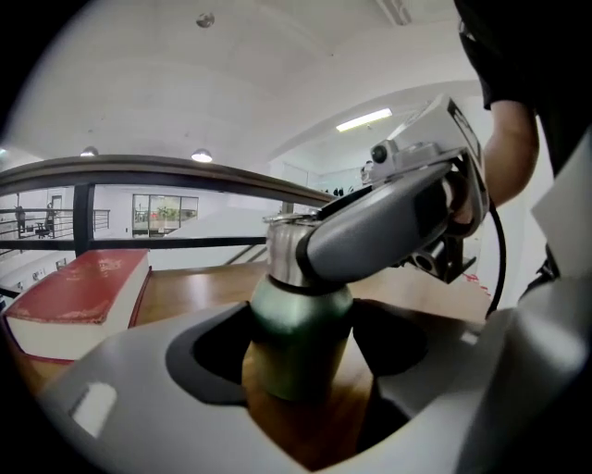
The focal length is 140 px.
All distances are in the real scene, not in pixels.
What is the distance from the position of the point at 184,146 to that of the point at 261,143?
2.681m

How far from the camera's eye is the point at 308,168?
3.688 meters

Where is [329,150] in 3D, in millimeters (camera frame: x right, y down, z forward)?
(885, -2395, 3447)

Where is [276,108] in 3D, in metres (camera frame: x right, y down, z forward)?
(-0.444, -2.612, 2.224)

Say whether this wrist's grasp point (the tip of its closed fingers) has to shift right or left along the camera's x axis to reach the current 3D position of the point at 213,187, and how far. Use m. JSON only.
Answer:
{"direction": "left", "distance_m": 0.253}

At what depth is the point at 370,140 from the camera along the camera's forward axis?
8.590 feet

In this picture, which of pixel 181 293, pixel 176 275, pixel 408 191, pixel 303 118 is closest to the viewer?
pixel 408 191

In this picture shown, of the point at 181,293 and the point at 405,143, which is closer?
the point at 405,143

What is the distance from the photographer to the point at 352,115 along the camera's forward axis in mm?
1282

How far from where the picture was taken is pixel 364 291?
26.3 centimetres

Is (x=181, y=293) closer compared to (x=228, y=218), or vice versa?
(x=181, y=293)

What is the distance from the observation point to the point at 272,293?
0.081 m

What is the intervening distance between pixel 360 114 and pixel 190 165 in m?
1.882

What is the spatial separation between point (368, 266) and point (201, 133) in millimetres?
4699

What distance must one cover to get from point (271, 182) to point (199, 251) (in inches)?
59.44

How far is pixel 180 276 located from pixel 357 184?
3581 mm

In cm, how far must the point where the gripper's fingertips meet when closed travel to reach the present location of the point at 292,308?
3.8

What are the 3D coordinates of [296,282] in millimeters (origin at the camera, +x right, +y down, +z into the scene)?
(-1, 26, 75)

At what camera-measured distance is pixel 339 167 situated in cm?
342.1

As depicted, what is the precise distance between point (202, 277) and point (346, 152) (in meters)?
3.945

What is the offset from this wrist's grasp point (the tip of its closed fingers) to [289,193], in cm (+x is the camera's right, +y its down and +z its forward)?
(-4.2, -22.0, 40.7)

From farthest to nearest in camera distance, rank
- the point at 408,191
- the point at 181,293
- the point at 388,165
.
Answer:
the point at 181,293
the point at 388,165
the point at 408,191

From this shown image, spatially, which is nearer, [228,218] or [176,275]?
[176,275]

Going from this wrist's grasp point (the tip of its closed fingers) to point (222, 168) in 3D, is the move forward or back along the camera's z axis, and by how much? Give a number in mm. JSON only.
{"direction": "forward", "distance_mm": 242}

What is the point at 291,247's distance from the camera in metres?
0.079

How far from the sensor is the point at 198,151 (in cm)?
243.0

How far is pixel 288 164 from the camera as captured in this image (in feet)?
10.990
